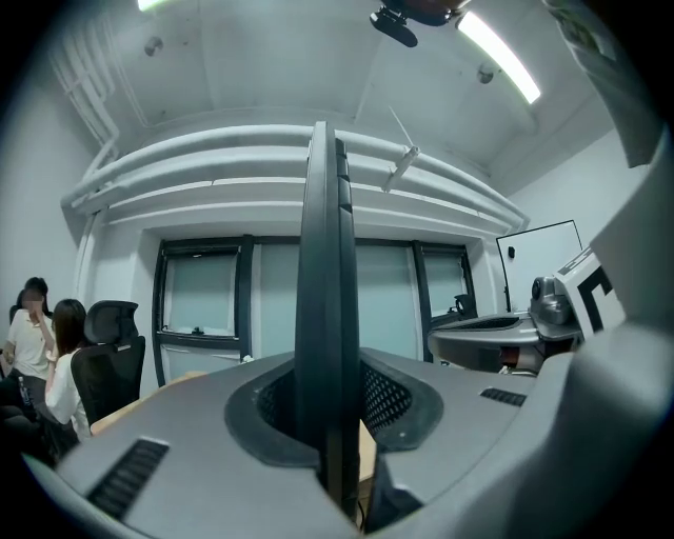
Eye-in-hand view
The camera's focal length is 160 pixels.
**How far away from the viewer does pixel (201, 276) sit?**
~46.1 inches

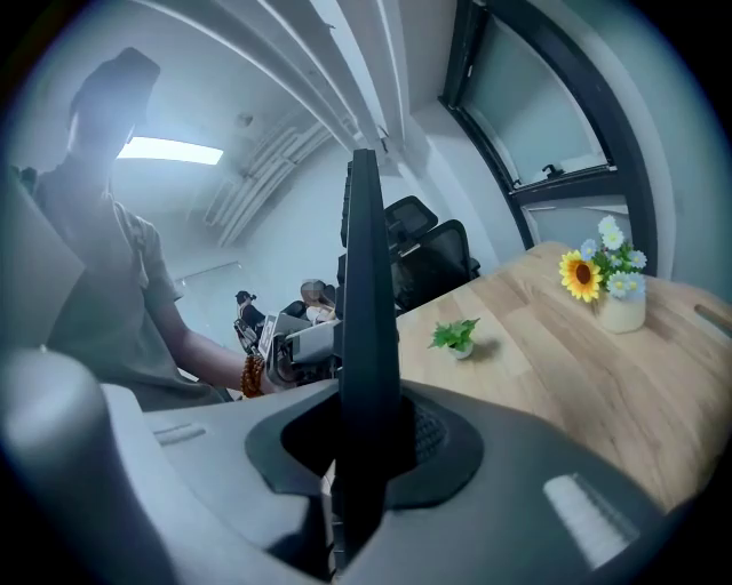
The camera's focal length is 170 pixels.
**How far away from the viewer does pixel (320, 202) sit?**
~89.5 inches

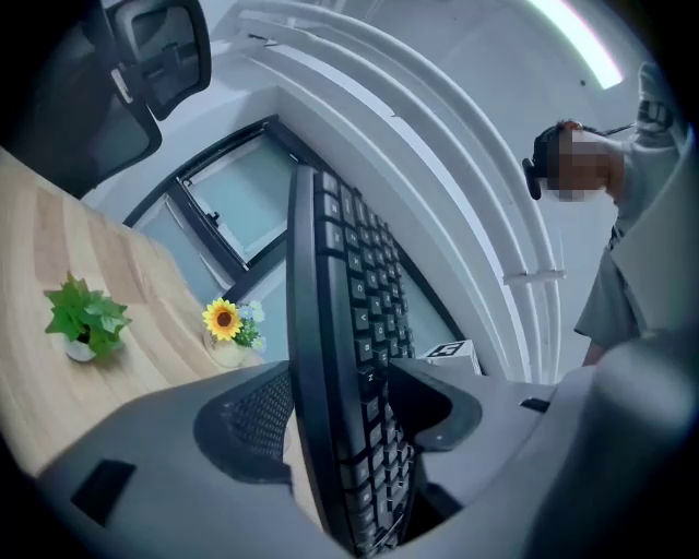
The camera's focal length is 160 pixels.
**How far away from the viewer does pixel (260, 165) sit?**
~36.8 inches

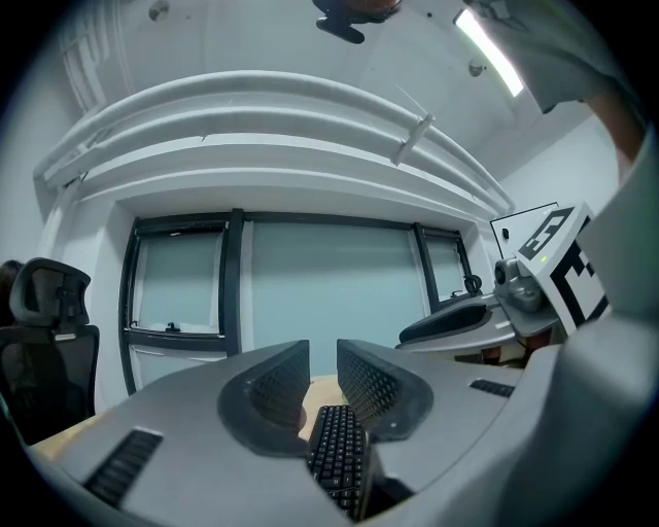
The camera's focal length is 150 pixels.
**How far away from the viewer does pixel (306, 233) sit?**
~46.8 inches

